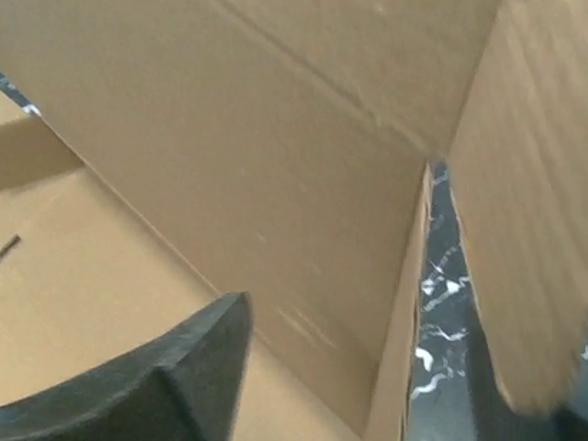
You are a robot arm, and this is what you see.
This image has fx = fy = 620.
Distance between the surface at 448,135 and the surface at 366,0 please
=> 27 millimetres
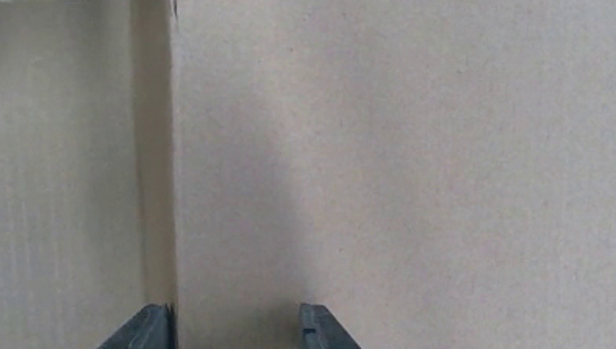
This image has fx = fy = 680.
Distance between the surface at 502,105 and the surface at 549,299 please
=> 53 millimetres
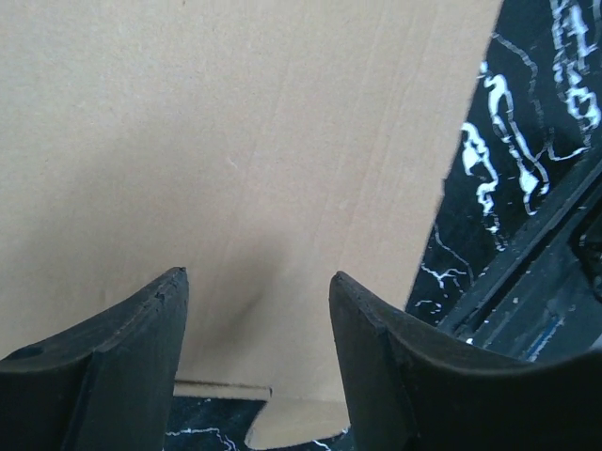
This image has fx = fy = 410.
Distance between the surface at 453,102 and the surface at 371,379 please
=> 152 millimetres
